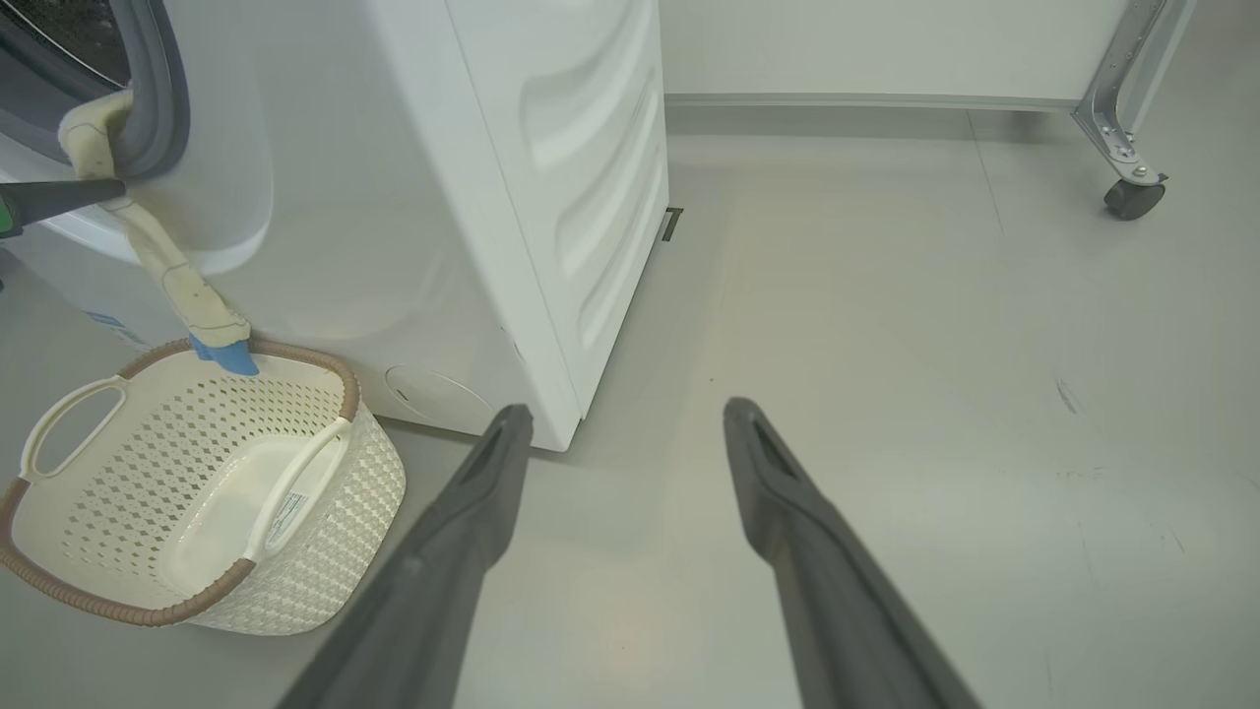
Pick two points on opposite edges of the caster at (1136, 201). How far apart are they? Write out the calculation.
Physical size: about 6.2 cm
Edges: (1104, 198), (1156, 203)
Size in the image = sqrt((1156 - 1104)^2 + (203 - 198)^2) = 52 px
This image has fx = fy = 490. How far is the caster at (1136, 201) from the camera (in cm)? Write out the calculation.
Distance = focal length * physical size / size in the image = 490 * 6.2 / 52 = 58.4 cm
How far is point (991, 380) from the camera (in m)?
0.50
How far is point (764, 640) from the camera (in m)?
0.37
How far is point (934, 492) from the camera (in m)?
0.43
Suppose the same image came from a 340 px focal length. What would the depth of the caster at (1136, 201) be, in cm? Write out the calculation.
Distance = focal length * physical size / size in the image = 340 * 6.2 / 52 = 40.5 cm
